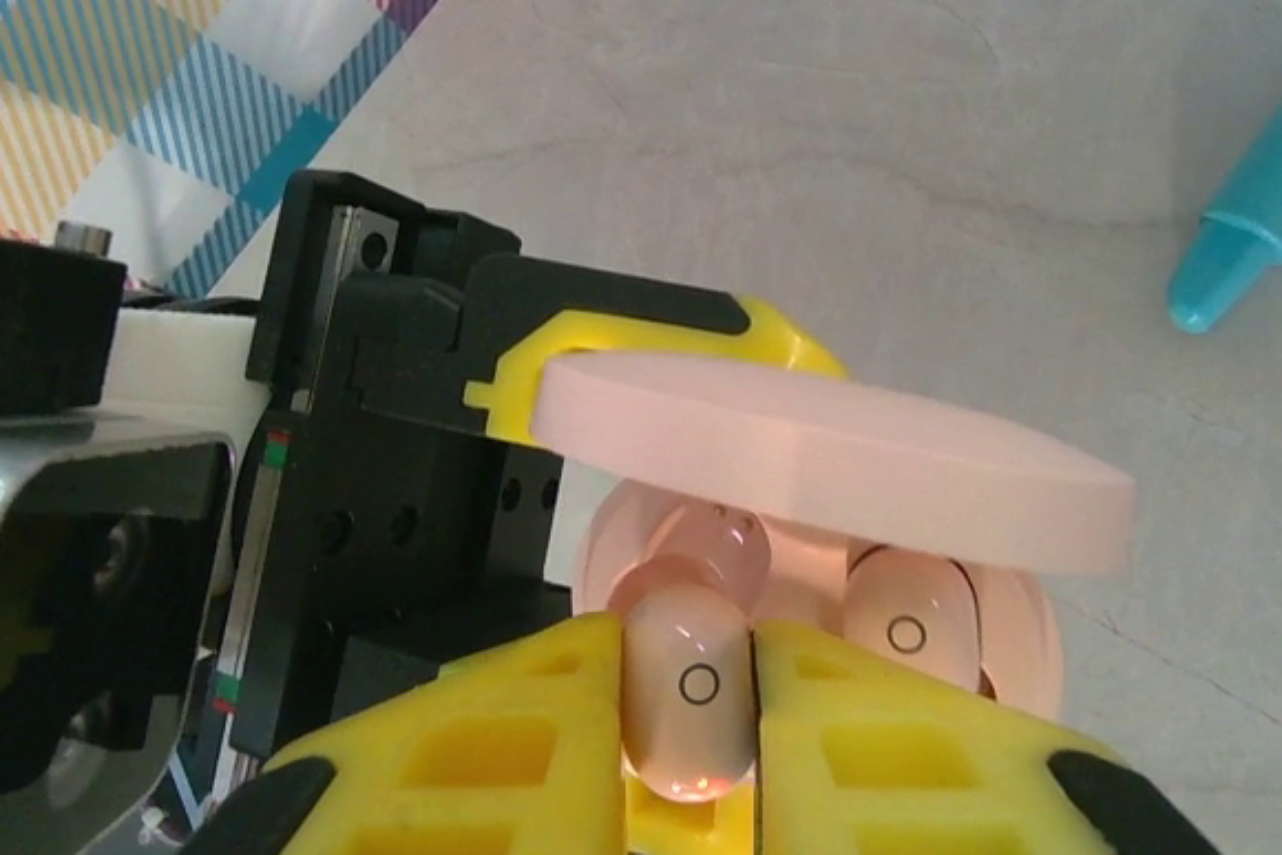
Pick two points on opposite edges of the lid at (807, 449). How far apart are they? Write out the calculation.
Physical size ~ 5.5 cm
Edges: (540, 391), (1132, 521)
Size in the image = sqrt((1132 - 540)**2 + (521 - 391)**2) = 606 px
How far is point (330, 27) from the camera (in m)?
0.608
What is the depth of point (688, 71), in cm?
46.2
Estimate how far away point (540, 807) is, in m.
0.058
